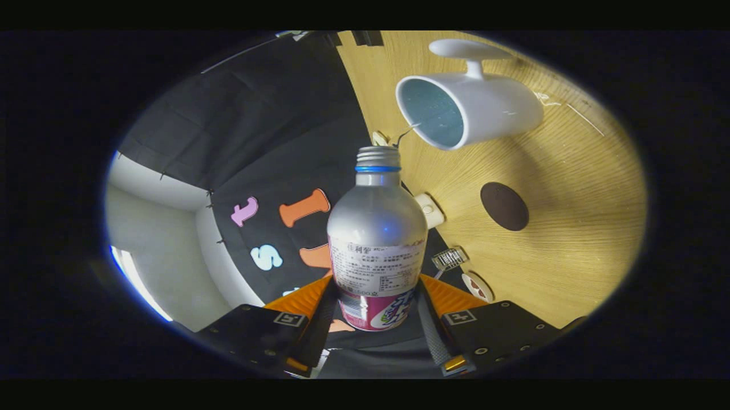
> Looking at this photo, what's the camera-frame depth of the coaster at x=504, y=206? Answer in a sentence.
The coaster at x=504, y=206 has a depth from the camera of 0.207 m.
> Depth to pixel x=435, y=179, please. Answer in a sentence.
Pixel x=435, y=179 sits 0.398 m from the camera.
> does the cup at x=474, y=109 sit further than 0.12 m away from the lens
no
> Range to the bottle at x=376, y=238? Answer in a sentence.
Along the camera's viewing axis, the bottle at x=376, y=238 is 0.094 m out.
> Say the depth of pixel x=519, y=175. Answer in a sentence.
The camera sees pixel x=519, y=175 at a depth of 0.147 m.
